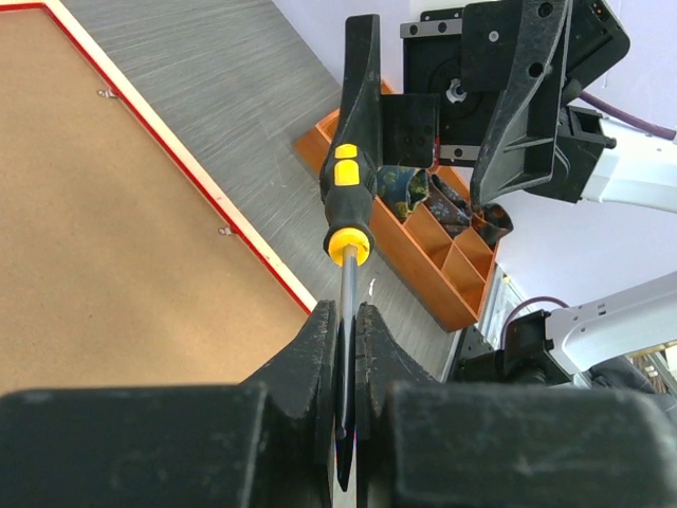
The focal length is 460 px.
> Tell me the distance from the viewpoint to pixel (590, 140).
~14 in
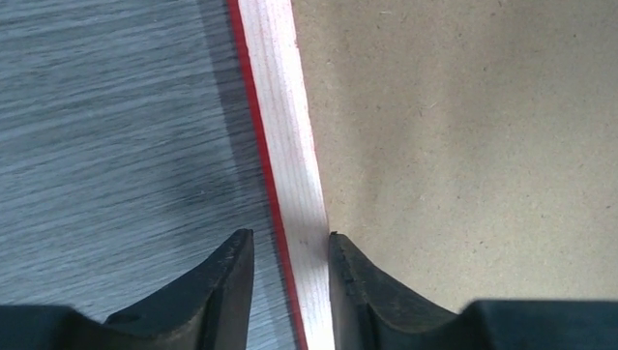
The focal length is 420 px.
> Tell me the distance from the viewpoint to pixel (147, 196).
~6 in
